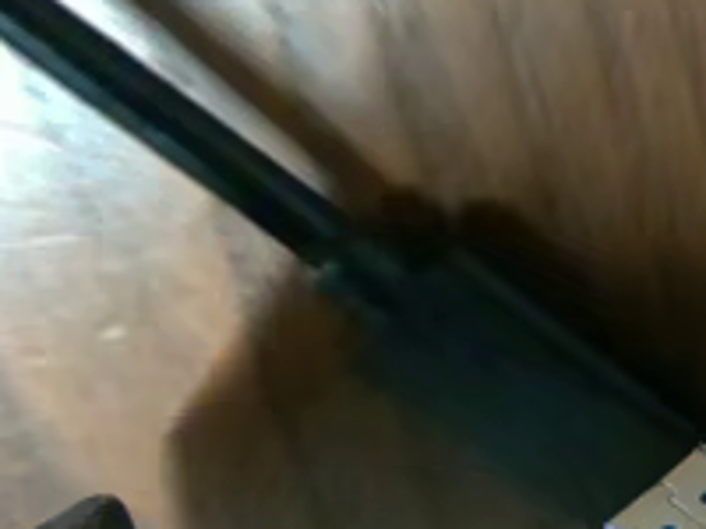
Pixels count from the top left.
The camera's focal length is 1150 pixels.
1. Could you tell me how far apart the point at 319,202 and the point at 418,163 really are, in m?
approx. 0.008 m
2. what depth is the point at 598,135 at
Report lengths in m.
approx. 0.086 m
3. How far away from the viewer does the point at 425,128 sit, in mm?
approx. 88 mm
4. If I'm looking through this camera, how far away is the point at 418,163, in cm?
approx. 9.0 cm
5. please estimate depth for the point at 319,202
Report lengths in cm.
approx. 9.1 cm
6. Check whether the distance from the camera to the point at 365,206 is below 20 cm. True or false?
true
